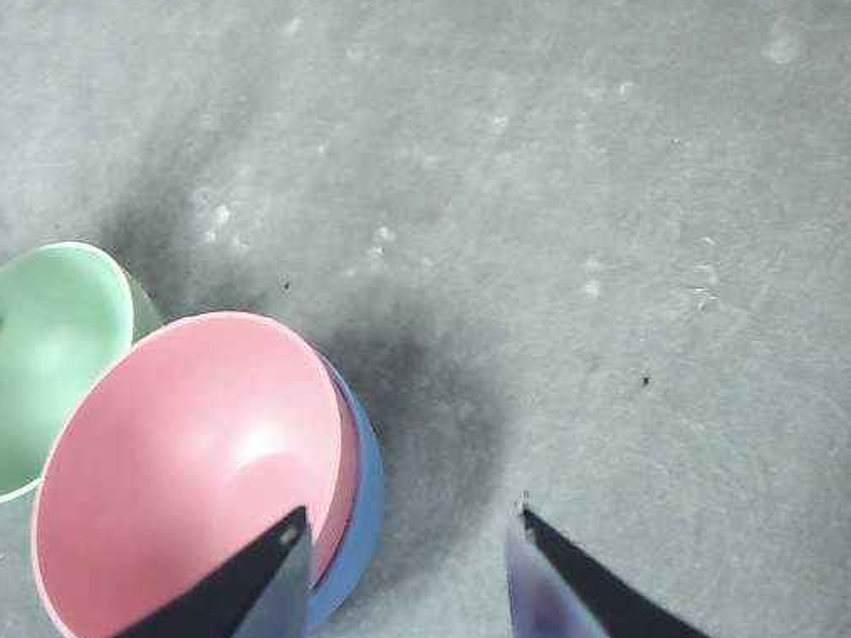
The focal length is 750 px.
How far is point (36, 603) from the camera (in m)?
0.44
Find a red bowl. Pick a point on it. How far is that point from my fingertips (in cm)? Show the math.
Where the fingertips would meet: pixel (410, 524), depth ~ 13.4 cm
Red bowl: pixel (180, 465), depth ~ 38.3 cm
Ahead = object depth - fingertip depth = 38.3 - 13.4 = 24.9 cm
Right of the fingertips ~ -11.7 cm
Down from the fingertips ~ 1.8 cm
Distance = sqrt(ahead**2 + right**2 + down**2) = sqrt(24.9**2 + (-11.7)**2 + 1.8**2) = 27.6 cm
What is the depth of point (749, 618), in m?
0.30
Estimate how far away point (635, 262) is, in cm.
36.7
